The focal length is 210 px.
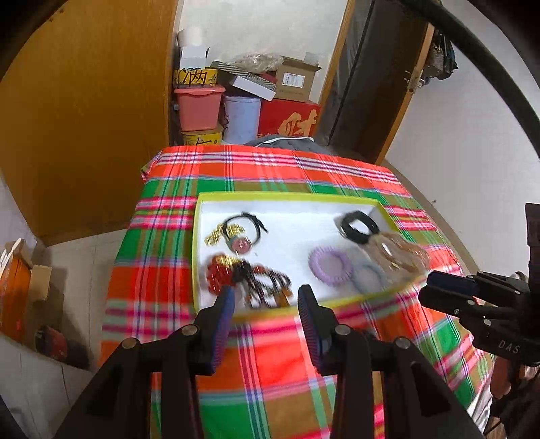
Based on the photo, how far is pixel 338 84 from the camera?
4.427 ft

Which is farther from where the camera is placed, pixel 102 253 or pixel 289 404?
pixel 102 253

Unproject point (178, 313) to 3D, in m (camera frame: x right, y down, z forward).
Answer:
(-0.083, 0.073, 0.172)

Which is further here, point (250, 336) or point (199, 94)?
point (199, 94)

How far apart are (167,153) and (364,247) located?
39.0 centimetres

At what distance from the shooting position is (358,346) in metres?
0.065

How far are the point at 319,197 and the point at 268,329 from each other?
0.623 feet

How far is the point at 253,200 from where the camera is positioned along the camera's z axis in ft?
0.865

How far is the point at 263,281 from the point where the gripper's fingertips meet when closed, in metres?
0.080

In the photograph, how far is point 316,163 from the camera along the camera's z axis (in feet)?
1.358

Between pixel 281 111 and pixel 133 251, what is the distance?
1.104m

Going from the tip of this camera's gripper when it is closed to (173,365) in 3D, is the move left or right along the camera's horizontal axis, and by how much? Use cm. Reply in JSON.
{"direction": "left", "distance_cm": 3.2}

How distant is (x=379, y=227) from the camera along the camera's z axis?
306mm

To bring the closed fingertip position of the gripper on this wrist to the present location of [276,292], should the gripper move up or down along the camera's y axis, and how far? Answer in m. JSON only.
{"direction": "down", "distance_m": 0.022}

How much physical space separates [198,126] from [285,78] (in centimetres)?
53.5

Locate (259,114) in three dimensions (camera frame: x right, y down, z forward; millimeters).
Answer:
(-44, -634, 951)

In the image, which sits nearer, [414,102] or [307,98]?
[307,98]

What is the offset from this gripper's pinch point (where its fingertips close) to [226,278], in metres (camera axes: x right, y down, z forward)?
(-0.036, 0.003, 0.046)

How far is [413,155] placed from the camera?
1.484 metres

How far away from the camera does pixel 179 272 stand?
0.655 ft

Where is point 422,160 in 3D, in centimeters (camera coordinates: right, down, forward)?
(140.9, -68.7, 140.2)

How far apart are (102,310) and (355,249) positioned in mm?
815

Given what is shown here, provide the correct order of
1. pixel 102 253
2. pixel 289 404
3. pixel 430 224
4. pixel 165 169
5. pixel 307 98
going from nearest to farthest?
pixel 289 404 < pixel 165 169 < pixel 430 224 < pixel 102 253 < pixel 307 98

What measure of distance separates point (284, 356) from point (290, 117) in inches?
47.64

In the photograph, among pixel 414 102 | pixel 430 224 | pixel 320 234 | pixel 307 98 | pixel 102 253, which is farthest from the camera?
pixel 414 102

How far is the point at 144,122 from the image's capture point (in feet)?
1.648

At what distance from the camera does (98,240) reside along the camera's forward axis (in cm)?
71.3
